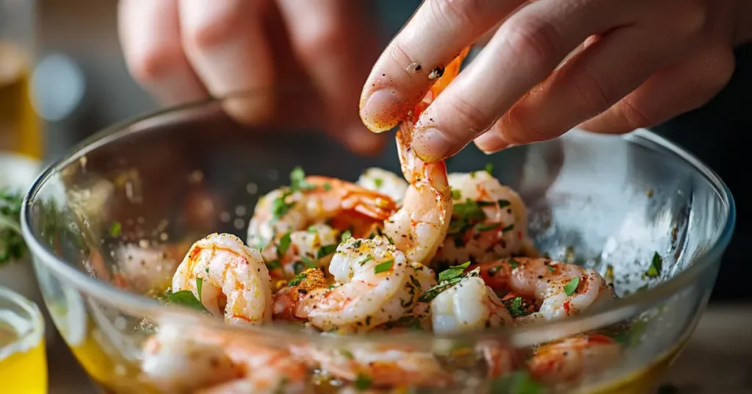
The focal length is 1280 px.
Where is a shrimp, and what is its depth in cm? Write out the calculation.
Location: (421, 188)
Opposite edges: (414, 261), (464, 50)
Span in pixels = √((464 − 414)² + (261 − 50)²) = 217 px
True span ≈ 7.2 cm
Distance from the camera = focal length × true span / span in pixels = 1280 × 7.2 / 217 = 42.5 cm
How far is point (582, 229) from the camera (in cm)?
49.1
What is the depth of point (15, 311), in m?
0.507
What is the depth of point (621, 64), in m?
0.391
